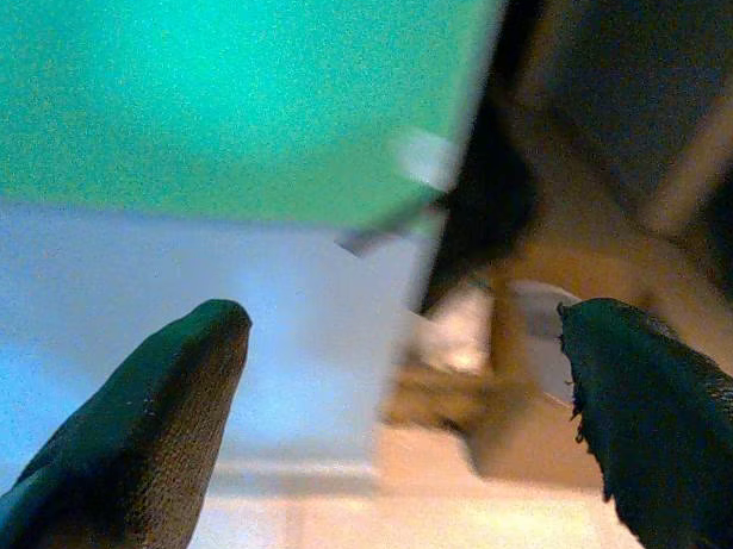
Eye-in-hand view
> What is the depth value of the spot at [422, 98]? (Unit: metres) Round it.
0.36 m, roughly.
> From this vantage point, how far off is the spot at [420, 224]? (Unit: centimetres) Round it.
Roughly 44 cm.
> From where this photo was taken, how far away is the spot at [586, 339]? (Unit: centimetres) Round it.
Depth: 9 cm.
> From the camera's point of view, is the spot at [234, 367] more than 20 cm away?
No
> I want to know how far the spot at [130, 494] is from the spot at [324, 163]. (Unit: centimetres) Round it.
Just about 36 cm.
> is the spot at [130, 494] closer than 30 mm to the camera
No
